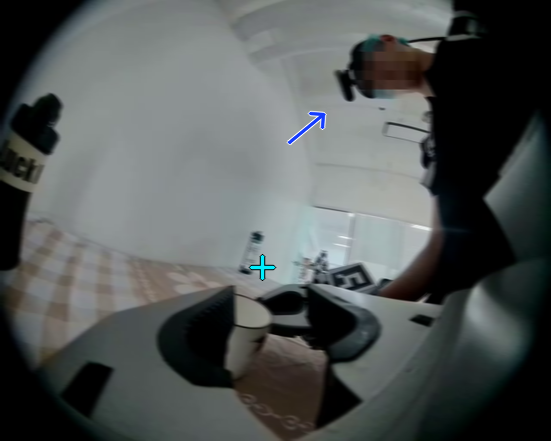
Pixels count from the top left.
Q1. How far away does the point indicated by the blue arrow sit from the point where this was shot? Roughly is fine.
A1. ~1.7 meters.

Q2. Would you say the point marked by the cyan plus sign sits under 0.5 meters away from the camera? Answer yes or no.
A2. No.

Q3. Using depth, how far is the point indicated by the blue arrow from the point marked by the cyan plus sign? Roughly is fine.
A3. ~2.4 meters.

